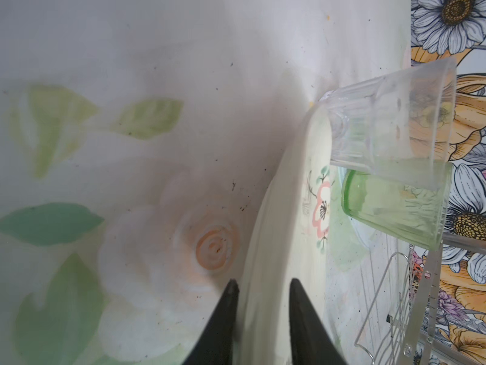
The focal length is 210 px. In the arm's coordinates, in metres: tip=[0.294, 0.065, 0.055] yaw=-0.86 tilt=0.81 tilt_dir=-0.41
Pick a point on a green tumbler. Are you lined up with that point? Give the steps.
Green tumbler: pixel (394, 205)
Where the gripper would land if lowered vertically: (210, 255)
Gap right in the image ≈ 0.164 m
Gap up in the image ≈ 0.008 m
Image right, in the arm's axes = (cos(yaw), sin(yaw)) = (cos(-0.86), sin(-0.86)) = (0.652, -0.758)
Image up, in the arm's axes = (-sin(yaw), cos(yaw)) = (0.758, 0.652)
Move = gap right × image right + gap up × image up = 0.164 × (0.652, -0.758) + 0.008 × (0.758, 0.652) = (0.113, -0.119) m
Target = tip + move = (0.294, 0.065) + (0.113, -0.119) = (0.407, -0.054) m
Distance to move = √(0.113² + (-0.119)²) = 0.164 m
Lined up (within 0.02 m)? 0.164 ≥ 0.02, so no
